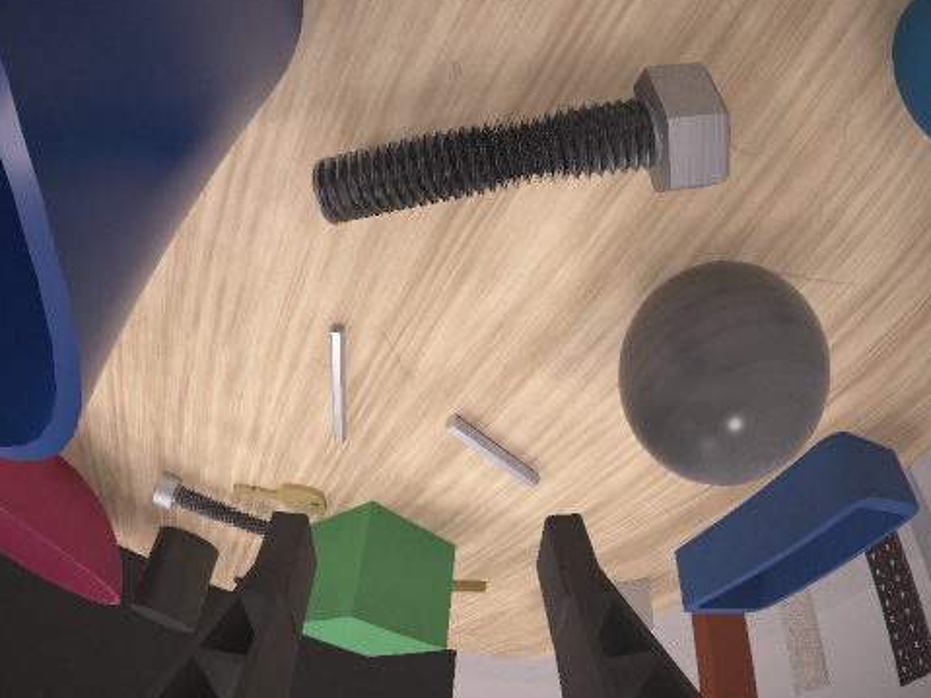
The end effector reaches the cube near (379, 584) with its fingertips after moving 1 inch left, 3 inches down and 2 inches forward.
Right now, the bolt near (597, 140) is 4 inches from the gripper tips.
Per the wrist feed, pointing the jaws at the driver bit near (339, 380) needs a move up.
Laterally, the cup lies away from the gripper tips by 1 inch left.
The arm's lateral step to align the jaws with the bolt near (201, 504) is 5 inches left.
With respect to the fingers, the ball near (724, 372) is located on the right.
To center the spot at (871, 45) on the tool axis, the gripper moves 4 inches right and 5 inches up.
